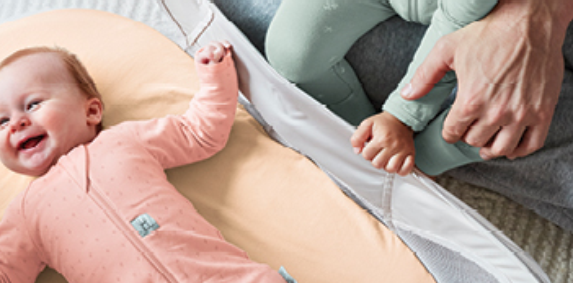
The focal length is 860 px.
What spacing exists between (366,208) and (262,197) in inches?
5.1

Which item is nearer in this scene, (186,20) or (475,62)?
(475,62)

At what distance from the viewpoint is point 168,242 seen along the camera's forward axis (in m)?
0.96

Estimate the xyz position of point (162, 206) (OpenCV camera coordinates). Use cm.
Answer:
(-14, 8, 98)

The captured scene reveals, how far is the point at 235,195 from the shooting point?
107cm

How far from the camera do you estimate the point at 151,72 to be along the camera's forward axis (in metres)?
1.10

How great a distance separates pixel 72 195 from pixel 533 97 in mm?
514

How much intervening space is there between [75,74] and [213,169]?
0.68ft

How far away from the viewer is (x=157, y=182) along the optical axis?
1.00 metres

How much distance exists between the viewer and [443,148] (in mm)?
985

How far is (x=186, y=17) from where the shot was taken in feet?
3.43

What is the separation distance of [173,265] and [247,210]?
0.15 m

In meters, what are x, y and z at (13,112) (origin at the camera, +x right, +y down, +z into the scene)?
(-0.32, -0.04, 0.99)

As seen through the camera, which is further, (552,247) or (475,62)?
(552,247)

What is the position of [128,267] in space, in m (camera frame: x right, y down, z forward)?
(-0.18, 0.14, 0.95)

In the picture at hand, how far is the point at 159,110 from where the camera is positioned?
1084mm

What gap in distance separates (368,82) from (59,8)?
1.35ft

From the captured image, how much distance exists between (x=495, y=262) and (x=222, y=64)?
37cm

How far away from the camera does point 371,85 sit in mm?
1064

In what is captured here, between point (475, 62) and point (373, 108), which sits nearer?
point (475, 62)

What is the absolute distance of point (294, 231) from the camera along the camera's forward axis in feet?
3.45
